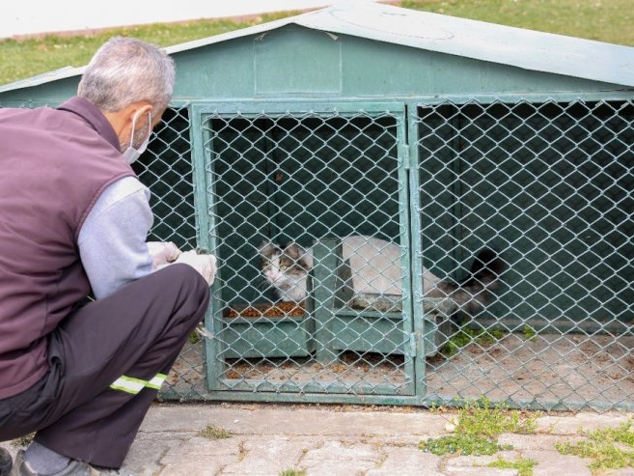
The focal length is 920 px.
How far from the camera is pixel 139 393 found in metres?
3.19

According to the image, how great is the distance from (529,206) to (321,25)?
71.8 inches

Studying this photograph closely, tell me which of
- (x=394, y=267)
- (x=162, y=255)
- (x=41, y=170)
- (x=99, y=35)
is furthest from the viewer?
(x=99, y=35)

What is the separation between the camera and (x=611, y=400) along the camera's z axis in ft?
13.2

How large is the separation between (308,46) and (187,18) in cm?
1004

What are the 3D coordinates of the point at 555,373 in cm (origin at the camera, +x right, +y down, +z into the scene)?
(115, 65, 448)

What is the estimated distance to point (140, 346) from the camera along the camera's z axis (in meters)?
3.02

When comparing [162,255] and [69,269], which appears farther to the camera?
[162,255]

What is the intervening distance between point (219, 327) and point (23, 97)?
4.44 ft

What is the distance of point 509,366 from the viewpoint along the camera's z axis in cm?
464

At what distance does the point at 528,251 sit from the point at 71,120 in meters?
3.03

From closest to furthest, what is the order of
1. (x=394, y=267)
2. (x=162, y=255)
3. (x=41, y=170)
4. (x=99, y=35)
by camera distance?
1. (x=41, y=170)
2. (x=162, y=255)
3. (x=394, y=267)
4. (x=99, y=35)

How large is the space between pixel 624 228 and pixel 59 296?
10.9 ft

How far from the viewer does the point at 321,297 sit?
4.56 meters

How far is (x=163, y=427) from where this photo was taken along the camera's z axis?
3.95m

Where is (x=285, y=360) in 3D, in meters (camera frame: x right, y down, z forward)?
(-0.16, 0.62, 4.67)

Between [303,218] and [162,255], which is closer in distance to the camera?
[162,255]

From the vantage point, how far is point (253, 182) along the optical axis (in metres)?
5.43

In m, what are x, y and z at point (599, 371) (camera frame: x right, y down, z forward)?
(1.37, 0.64, 4.47)

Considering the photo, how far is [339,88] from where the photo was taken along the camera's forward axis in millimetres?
3893

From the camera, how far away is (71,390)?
9.57 feet

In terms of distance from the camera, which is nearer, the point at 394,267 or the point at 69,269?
the point at 69,269

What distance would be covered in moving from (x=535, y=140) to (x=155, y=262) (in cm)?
258
